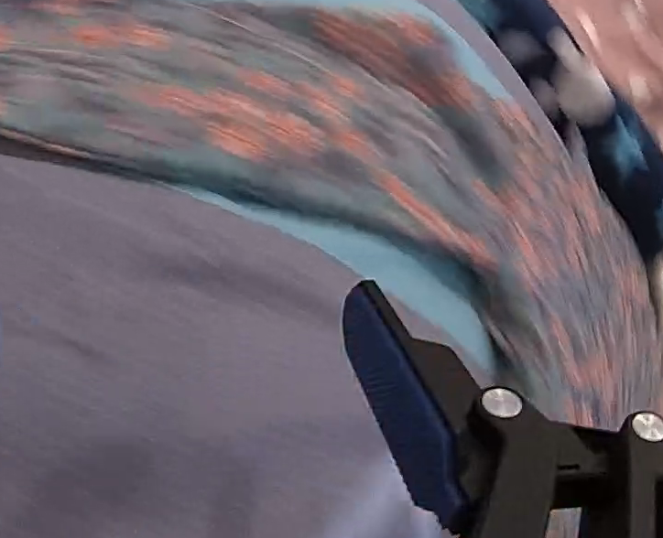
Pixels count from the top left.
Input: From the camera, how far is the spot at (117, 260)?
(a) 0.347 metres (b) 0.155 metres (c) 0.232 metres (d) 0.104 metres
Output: (b)
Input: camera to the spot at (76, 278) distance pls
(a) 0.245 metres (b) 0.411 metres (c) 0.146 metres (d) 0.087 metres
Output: (c)
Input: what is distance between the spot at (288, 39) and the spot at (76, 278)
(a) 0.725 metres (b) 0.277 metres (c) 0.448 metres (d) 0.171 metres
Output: (d)
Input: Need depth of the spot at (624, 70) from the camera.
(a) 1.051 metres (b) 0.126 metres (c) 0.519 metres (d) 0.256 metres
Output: (a)
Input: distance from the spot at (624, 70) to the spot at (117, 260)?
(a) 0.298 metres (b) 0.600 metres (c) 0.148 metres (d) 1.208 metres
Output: (d)
